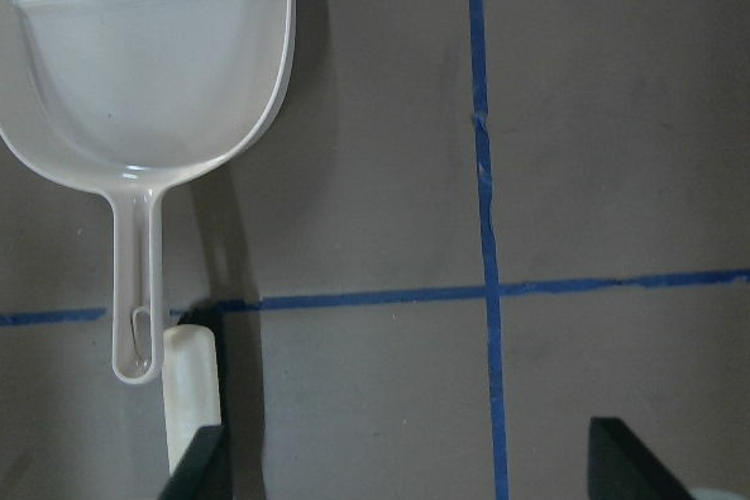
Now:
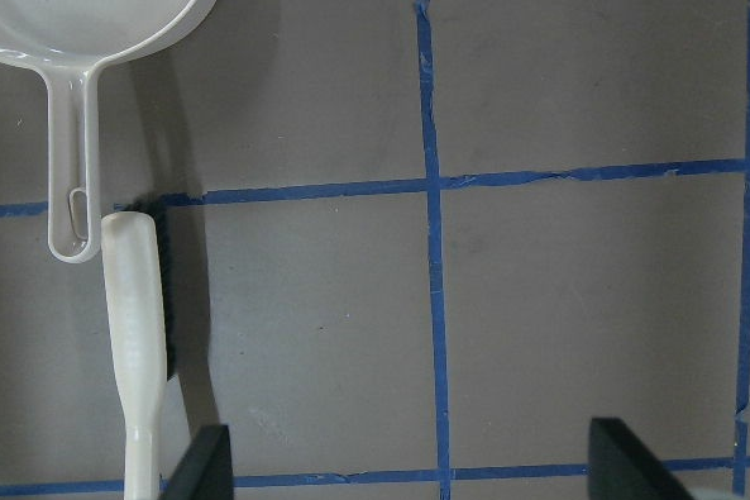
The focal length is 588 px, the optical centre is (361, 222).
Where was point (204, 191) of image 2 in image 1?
[260, 298]
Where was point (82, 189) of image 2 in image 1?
[146, 309]
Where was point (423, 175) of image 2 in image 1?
[482, 282]
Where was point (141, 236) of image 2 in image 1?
[200, 350]
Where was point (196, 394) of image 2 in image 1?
out of view
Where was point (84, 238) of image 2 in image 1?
[146, 357]
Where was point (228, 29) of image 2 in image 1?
[286, 139]
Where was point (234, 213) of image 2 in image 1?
[290, 319]
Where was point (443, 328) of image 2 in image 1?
[503, 437]
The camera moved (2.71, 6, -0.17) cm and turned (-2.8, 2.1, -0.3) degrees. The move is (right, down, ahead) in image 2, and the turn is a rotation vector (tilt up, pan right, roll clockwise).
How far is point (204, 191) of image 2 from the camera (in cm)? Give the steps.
Same point in image 1: (260, 298)
Lens distortion: small
With the camera's turn undone = (260, 298) rotated by (2.8, -2.1, 0.3) degrees = (238, 269)
Shift in y = 269 - 191 = 78 px
Pixels from centre = 269 - 222 = 47 px
Depth = (focal length · move down - pixels from centre · move ahead) / shift = (588 · 6 - 47 · (-0.17)) / 78 = (3528 - (-7.99)) / 78 = 3535.99 / 78 = 45.3 cm
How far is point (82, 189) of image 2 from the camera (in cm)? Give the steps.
Same point in image 1: (146, 309)
Lens distortion: small
With the camera's turn undone = (146, 309) rotated by (2.8, -2.1, 0.3) degrees = (122, 280)
Shift in y = 280 - 189 = 91 px
Pixels from centre = 280 - 222 = 58 px
Depth = (focal length · move down - pixels from centre · move ahead) / shift = (588 · 6 - 58 · (-0.17)) / 91 = (3528 - (-9.86)) / 91 = 3537.86 / 91 = 38.9 cm
